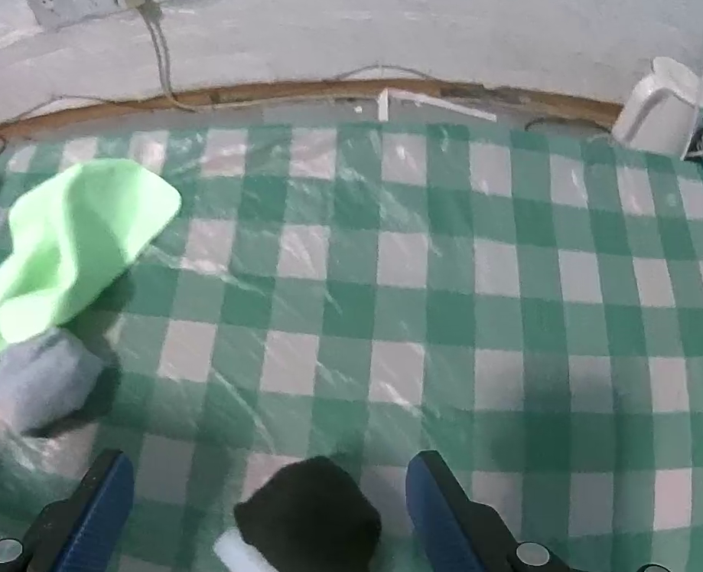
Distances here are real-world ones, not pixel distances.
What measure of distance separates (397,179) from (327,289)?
8.7 cm

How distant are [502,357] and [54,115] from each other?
102.9 centimetres

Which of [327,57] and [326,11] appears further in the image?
[327,57]

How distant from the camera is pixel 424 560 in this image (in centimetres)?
20.4

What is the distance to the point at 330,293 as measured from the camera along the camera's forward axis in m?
0.27

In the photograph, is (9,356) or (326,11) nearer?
(9,356)

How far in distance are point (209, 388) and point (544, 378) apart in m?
0.19

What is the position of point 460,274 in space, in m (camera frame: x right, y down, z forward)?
(0.065, -0.008, 0.279)

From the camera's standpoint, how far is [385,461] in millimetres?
232

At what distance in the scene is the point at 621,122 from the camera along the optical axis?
67.2 centimetres

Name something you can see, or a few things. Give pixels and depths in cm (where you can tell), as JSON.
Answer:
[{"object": "black-and-white rolled sock", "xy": [308, 544], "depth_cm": 17.4}, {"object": "grey rolled sock", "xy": [48, 379], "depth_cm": 20.4}, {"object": "white kettle", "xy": [660, 107]}, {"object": "light green cloth", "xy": [71, 241], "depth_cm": 23.6}]

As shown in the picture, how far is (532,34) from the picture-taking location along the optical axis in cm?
72.4

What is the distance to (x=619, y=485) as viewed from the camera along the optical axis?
0.720ft

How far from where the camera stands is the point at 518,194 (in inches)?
11.81

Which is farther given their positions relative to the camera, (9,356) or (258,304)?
(258,304)

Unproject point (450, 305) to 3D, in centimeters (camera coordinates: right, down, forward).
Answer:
(5.8, 1.1, 27.1)

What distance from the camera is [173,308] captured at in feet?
0.87

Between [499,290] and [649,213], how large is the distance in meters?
0.14
